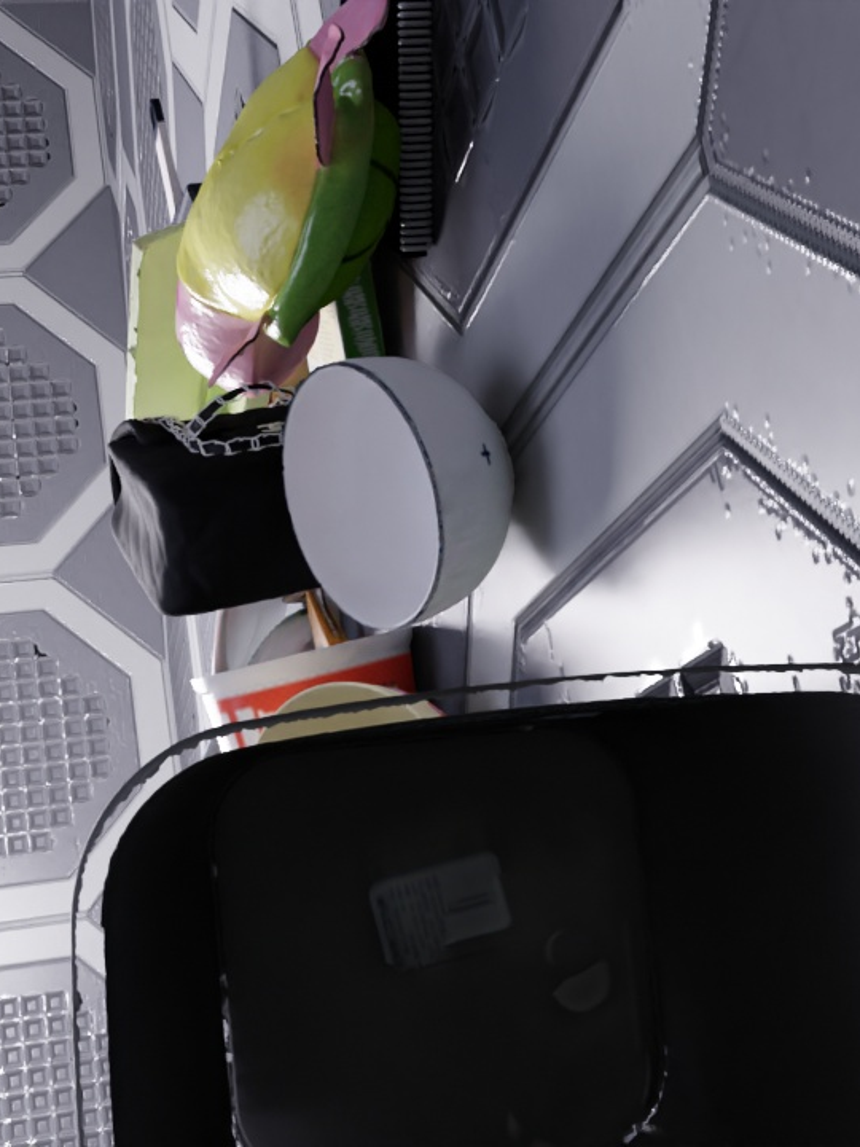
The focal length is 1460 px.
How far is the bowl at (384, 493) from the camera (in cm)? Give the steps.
Opposite edges: (394, 356), (394, 630)
Actual size ≈ 11.5 cm
Apparent size = 630 − 356 = 274 px
Depth = focal length × actual size ÷ apparent size = 1460 × 11.5 ÷ 274 = 61.3 cm
